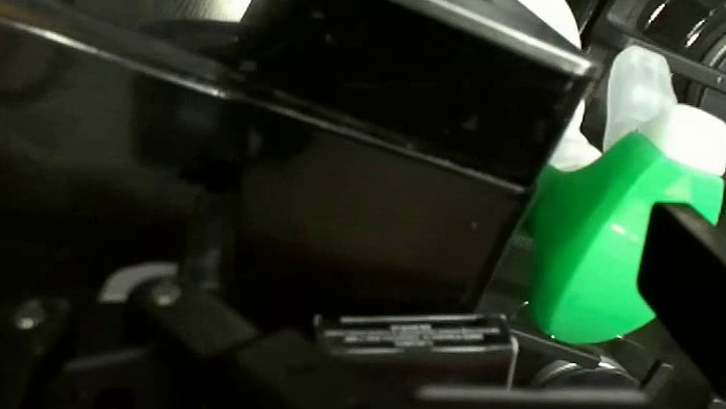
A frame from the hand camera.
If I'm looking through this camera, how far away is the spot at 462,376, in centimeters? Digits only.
17.4
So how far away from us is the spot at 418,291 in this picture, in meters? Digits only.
0.175
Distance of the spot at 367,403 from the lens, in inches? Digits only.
3.4
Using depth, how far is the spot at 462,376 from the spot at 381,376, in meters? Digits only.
0.018
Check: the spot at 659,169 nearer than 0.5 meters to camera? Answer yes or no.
Yes
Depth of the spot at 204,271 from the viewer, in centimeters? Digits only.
12.4
